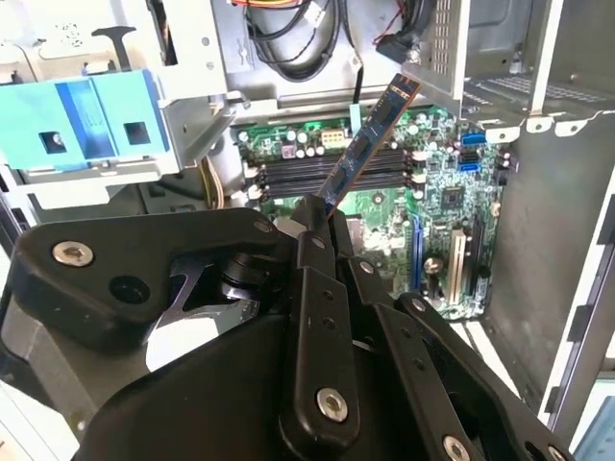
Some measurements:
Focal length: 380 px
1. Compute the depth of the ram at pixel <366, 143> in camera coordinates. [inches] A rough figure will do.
6 in
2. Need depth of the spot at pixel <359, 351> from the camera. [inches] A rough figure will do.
3 in
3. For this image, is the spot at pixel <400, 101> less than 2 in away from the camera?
no
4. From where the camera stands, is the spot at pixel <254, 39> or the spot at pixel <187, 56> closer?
the spot at pixel <187, 56>
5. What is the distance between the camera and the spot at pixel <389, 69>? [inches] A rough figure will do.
13 in
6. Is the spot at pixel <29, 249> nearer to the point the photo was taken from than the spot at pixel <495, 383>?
yes
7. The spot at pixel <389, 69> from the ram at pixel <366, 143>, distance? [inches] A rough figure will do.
9 in
